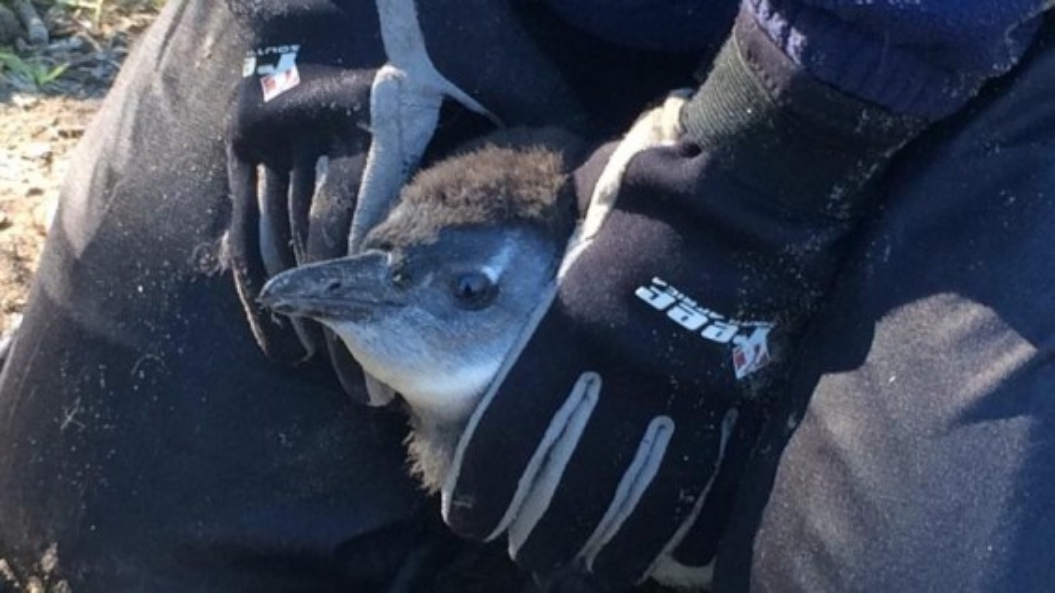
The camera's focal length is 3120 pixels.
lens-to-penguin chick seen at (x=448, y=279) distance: 42.7 in
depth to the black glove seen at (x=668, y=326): 42.4 in
